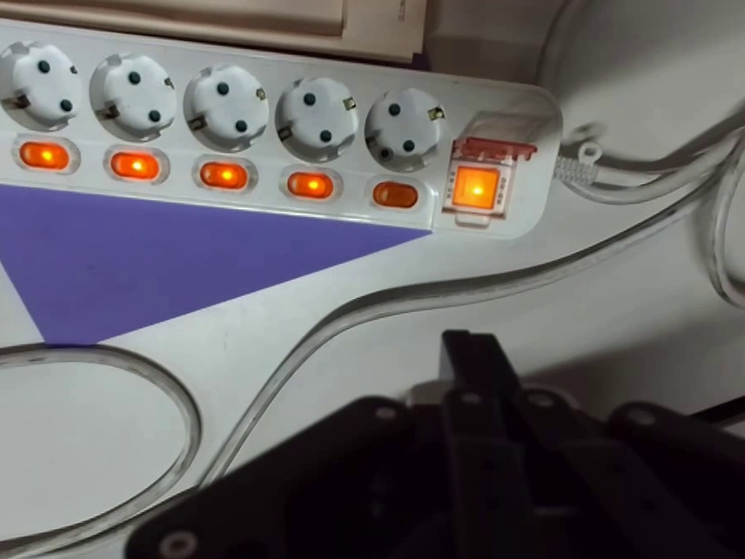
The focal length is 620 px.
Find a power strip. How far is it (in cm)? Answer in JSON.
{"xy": [330, 139], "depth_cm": 30.9}
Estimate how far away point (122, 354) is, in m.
0.370
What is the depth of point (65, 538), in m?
0.409
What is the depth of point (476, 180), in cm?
30.1
